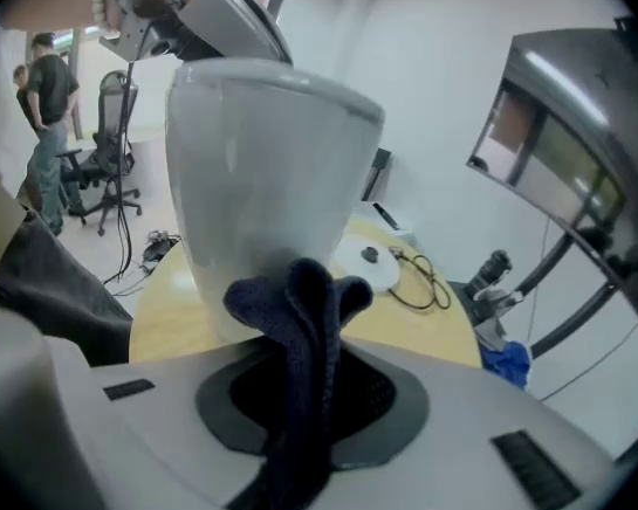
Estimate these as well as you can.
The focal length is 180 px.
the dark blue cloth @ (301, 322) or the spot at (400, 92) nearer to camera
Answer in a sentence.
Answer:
Of the two, the dark blue cloth @ (301, 322) and the spot at (400, 92), the one nearest the camera is the dark blue cloth @ (301, 322).
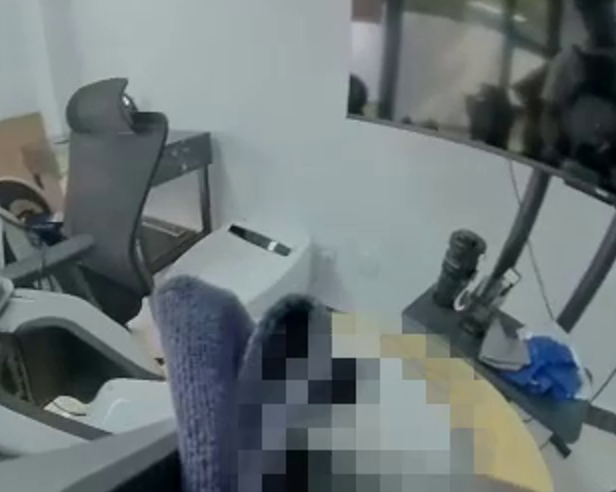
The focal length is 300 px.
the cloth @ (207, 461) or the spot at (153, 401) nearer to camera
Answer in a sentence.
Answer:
Of the two, the cloth @ (207, 461) and the spot at (153, 401), the one nearest the camera is the cloth @ (207, 461).
